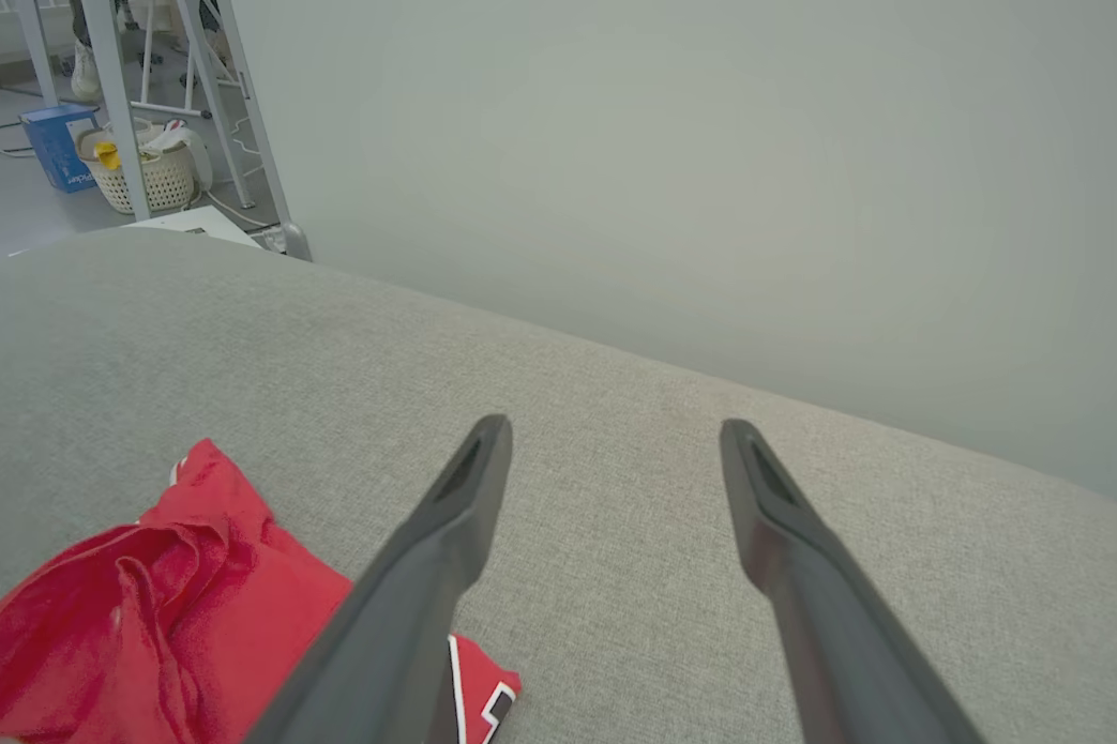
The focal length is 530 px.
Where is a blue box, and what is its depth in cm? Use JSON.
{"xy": [53, 124], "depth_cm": 119.5}
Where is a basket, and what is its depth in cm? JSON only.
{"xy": [166, 169], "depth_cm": 117.1}
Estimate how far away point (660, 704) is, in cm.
22.6
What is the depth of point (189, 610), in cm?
20.7
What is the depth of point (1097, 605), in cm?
29.4
